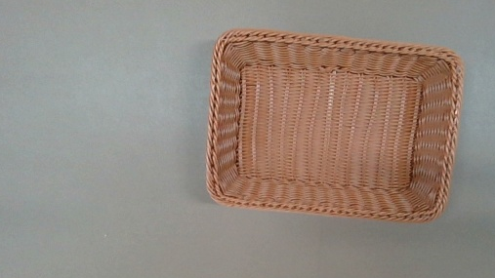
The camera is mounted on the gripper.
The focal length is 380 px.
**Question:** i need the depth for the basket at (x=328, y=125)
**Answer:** Around 58.2cm

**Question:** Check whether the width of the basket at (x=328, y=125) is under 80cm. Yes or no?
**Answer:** Yes

